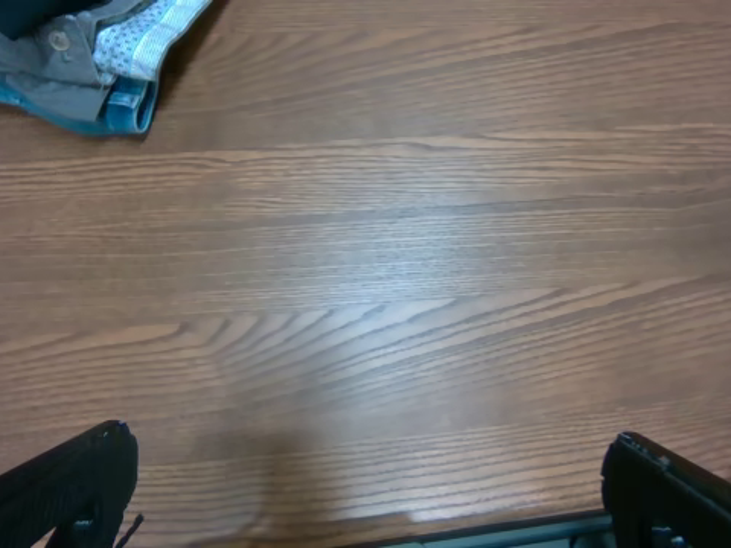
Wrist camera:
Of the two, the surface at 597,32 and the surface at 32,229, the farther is the surface at 597,32.
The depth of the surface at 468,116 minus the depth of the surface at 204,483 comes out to 3.0 inches.
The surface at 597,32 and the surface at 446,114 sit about 7.9 inches from each other.
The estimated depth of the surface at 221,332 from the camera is 17.6 inches.
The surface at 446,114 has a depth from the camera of 19.7 inches.
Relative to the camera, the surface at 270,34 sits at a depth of 19.6 inches.
